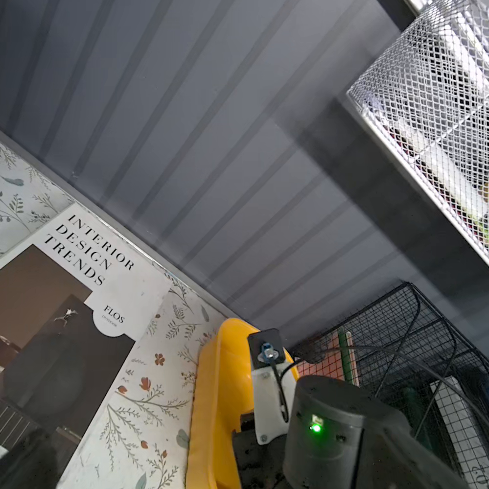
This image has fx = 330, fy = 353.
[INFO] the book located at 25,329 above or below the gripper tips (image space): Above.
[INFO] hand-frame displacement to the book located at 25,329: Left by 175 millimeters, down by 111 millimeters, forward by 188 millimeters.
